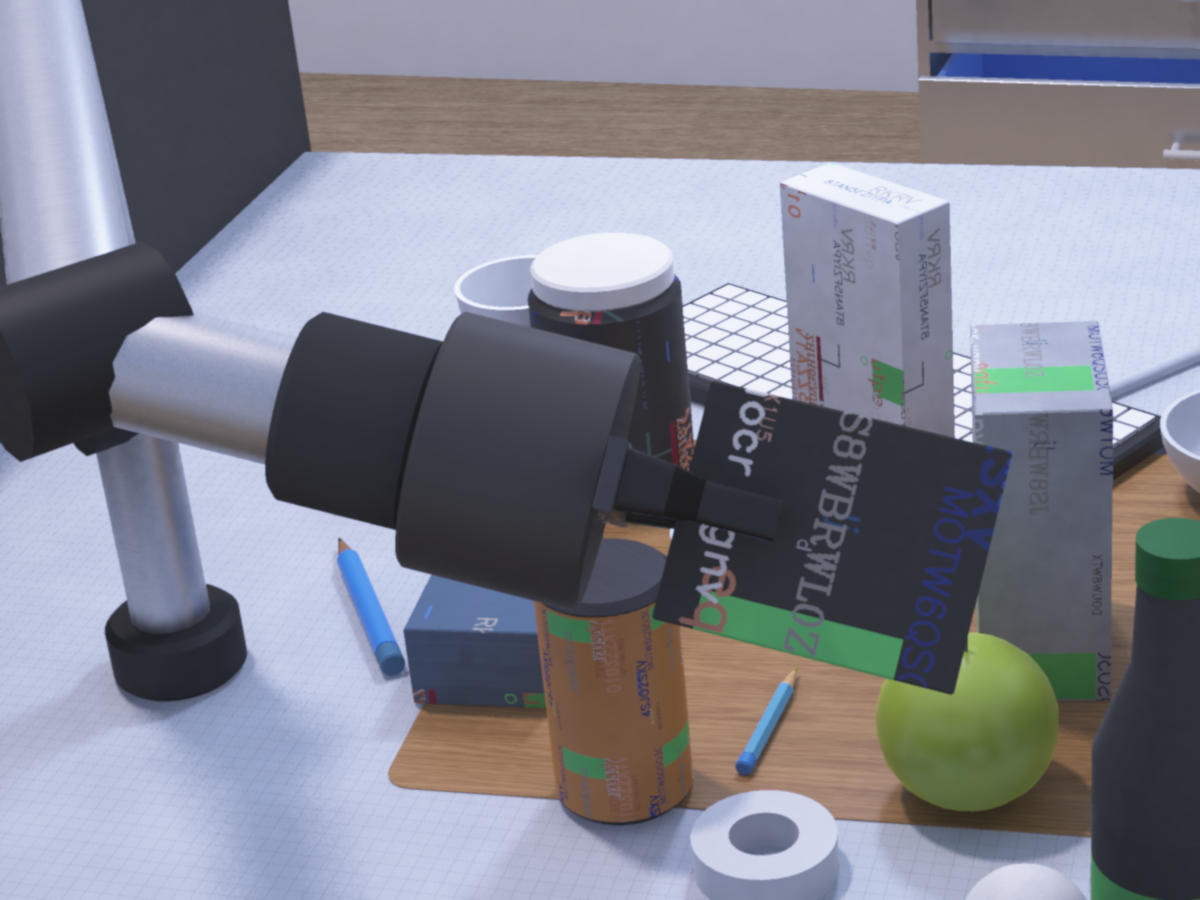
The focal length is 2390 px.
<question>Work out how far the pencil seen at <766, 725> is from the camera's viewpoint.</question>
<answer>117.0 cm</answer>
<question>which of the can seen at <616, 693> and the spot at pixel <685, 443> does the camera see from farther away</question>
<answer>the spot at pixel <685, 443></answer>
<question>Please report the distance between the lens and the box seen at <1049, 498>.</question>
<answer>112.7 cm</answer>
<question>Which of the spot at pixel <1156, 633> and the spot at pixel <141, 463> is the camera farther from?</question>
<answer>the spot at pixel <141, 463></answer>
